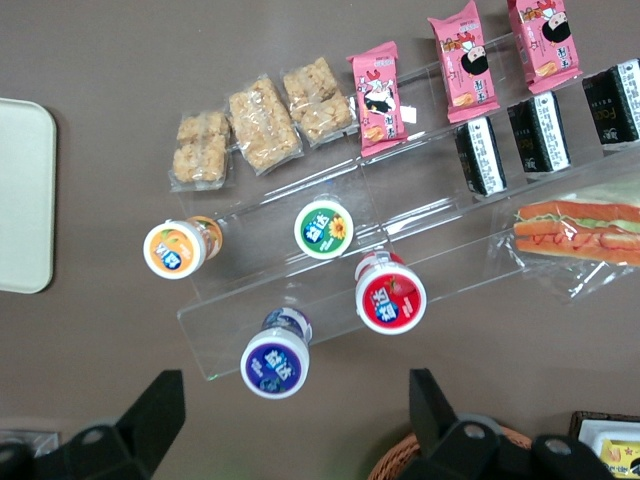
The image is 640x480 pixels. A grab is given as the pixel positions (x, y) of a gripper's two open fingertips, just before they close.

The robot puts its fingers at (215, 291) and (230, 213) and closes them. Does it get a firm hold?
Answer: No

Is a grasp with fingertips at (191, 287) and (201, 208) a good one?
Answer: Yes

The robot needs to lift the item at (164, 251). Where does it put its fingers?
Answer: [[170, 210], [199, 280]]

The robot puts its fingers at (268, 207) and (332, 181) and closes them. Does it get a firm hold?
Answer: No

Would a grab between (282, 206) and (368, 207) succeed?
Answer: Yes

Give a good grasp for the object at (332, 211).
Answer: [[294, 240], [357, 214]]

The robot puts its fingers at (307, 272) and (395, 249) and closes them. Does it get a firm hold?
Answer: No

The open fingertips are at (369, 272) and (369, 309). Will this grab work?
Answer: No

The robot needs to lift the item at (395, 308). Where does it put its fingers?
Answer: [[346, 308], [427, 273]]

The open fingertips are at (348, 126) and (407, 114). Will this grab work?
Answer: Yes

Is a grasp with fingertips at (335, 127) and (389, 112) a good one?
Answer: No

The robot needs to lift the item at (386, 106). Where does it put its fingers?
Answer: [[348, 108], [403, 98]]

